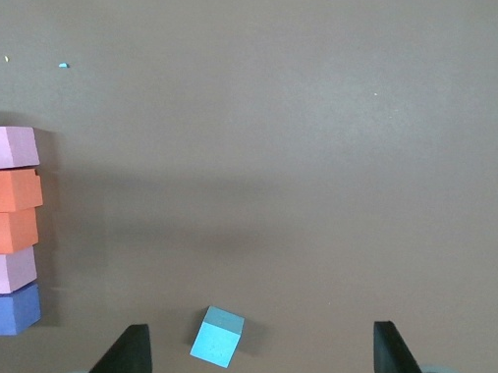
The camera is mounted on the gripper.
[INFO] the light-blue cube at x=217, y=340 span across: 6 centimetres
